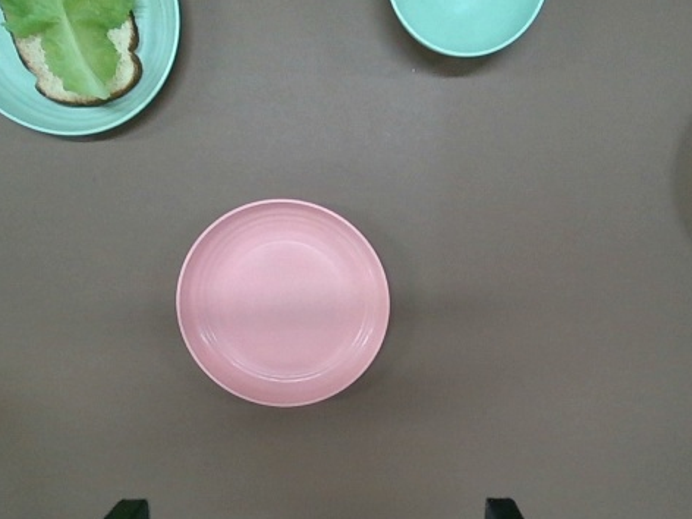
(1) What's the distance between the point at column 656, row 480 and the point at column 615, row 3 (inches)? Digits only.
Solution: 19.1
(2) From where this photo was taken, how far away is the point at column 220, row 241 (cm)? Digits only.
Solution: 53.5
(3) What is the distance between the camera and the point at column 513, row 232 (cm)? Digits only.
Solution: 55.2
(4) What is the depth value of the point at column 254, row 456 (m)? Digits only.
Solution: 0.577
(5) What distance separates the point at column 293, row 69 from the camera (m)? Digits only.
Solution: 0.528
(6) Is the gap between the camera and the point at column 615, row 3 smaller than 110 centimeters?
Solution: Yes
